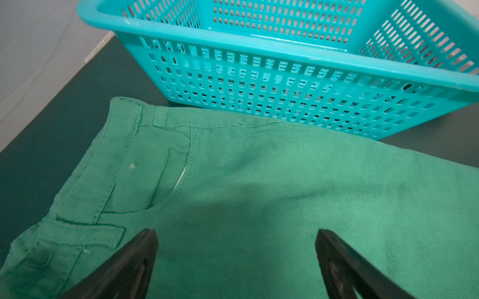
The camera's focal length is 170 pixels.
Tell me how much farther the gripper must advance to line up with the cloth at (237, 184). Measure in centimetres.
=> 6.8 cm.
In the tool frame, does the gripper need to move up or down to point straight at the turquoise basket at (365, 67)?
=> Up.
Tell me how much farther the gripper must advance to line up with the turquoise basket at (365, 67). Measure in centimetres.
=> 5.7 cm.
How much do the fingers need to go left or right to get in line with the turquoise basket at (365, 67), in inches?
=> Right 3.3 in.
